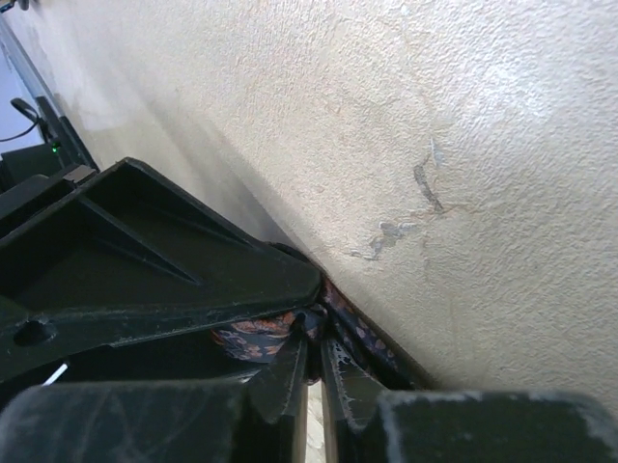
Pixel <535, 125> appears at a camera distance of 6.9cm.
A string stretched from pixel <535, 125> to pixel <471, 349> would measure 5.7cm.
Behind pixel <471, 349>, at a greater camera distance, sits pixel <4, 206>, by 3.6cm.
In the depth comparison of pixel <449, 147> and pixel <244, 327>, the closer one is pixel <449, 147>.
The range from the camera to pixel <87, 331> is 11.4cm.
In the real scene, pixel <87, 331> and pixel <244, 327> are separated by 5.1cm, point to point.
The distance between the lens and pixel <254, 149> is 15.0cm.
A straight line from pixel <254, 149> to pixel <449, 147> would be 8.2cm long.
